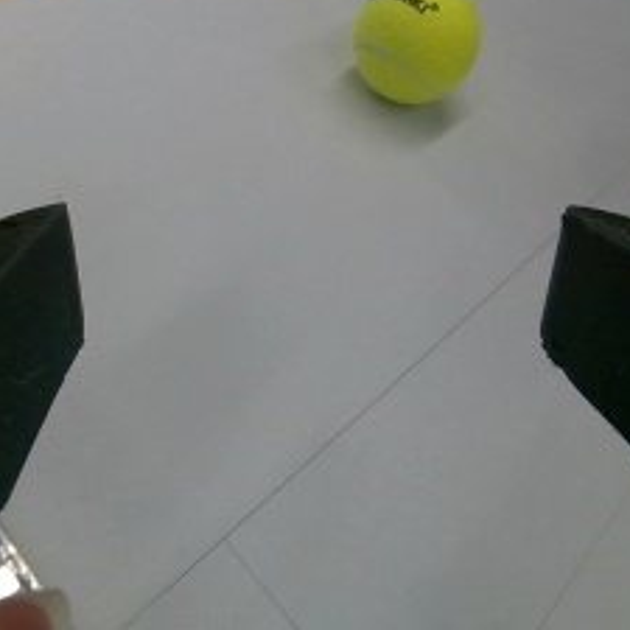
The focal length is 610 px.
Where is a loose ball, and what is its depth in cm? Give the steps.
Location: (415, 37)
Edge pixels: (354, 37), (480, 37)
Size in pixels = 480 − 354 = 126 px
Real size ≈ 6.4 cm
Distance from the camera = focal length × real size / size in pixels = 610 × 6.4 / 126 = 31.0 cm
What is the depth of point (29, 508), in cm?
19.4
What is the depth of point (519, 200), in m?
0.32
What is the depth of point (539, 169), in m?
0.34
